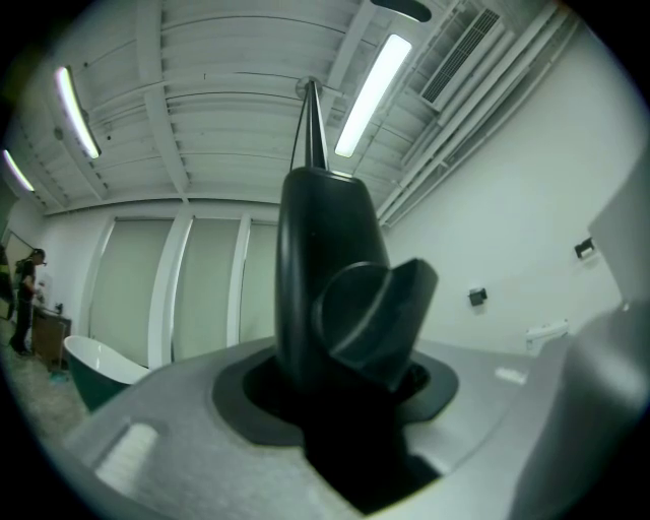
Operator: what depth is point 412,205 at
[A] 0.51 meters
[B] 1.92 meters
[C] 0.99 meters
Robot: [B] 1.92 meters
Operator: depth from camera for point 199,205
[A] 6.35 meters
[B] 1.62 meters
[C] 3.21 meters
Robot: [B] 1.62 meters
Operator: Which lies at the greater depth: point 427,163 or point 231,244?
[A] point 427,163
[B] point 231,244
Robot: [B] point 231,244
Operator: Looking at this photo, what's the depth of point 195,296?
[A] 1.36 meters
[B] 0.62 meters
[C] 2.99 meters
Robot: [A] 1.36 meters
